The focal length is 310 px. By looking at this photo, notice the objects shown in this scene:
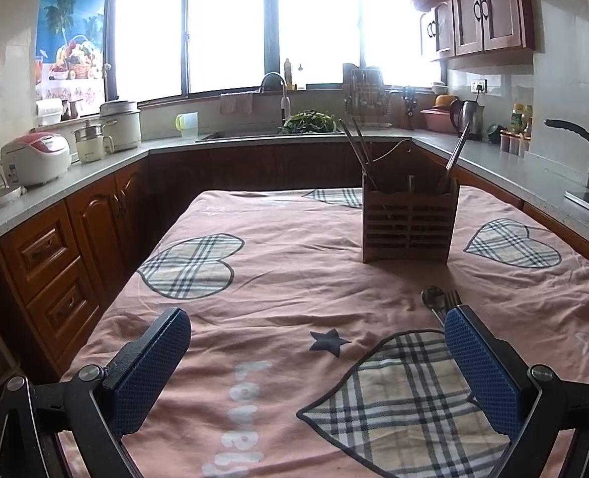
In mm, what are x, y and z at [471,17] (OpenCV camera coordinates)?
(854, -1077, 1048)

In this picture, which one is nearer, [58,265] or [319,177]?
[58,265]

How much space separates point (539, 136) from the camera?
0.85m

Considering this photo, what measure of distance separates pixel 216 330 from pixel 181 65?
229.6 centimetres

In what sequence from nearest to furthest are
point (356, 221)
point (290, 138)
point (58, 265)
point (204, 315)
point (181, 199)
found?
1. point (204, 315)
2. point (356, 221)
3. point (58, 265)
4. point (290, 138)
5. point (181, 199)

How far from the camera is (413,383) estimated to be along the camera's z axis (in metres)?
0.26

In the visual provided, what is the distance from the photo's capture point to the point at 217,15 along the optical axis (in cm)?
184.3

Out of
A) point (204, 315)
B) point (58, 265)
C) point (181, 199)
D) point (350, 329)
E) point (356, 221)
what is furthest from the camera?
point (181, 199)

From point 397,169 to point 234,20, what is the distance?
2.15 meters

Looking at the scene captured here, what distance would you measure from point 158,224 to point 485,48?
1.96 m

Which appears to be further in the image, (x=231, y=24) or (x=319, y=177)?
(x=231, y=24)

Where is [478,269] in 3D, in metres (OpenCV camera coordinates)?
(0.288, 0.053, 0.427)

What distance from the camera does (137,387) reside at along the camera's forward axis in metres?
0.07

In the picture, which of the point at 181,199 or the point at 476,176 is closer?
the point at 476,176

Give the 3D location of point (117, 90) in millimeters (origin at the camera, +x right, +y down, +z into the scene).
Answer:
(-1485, -1190, 2050)

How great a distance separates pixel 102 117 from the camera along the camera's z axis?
145.9 centimetres

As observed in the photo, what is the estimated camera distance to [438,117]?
5.427 feet

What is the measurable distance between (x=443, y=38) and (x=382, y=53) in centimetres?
63.5

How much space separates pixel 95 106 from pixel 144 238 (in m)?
1.26

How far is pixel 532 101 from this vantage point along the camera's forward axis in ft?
3.49

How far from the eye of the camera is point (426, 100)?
1.83m

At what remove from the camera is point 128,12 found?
5.773 ft

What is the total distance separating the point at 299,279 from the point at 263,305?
76 mm
